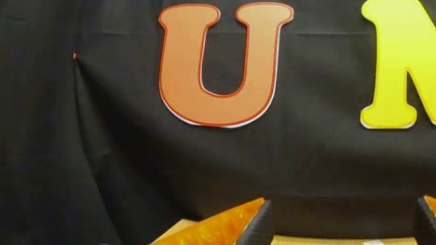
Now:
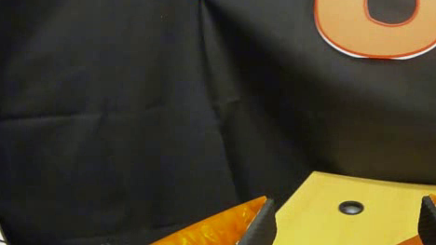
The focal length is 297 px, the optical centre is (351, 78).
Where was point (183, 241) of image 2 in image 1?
on the gripper
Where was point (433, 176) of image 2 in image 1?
[277, 232]
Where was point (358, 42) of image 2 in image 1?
[193, 111]
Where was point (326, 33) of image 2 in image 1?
[168, 101]
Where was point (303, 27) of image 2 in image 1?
[150, 94]
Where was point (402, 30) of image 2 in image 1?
[231, 100]
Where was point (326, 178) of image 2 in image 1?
[185, 228]
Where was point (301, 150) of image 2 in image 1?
[166, 199]
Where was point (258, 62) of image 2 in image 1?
[119, 122]
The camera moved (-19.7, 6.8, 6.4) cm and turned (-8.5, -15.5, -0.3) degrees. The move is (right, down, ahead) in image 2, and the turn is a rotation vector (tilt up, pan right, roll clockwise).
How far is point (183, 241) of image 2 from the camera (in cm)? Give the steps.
In image 1: it moves with the camera, so can't triangulate
Depth by eye ≈ 8.6 cm
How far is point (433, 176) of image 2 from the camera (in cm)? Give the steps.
In image 1: (277, 232)
Lens distortion: too large to triangulate
Depth by eye ≈ 65.9 cm
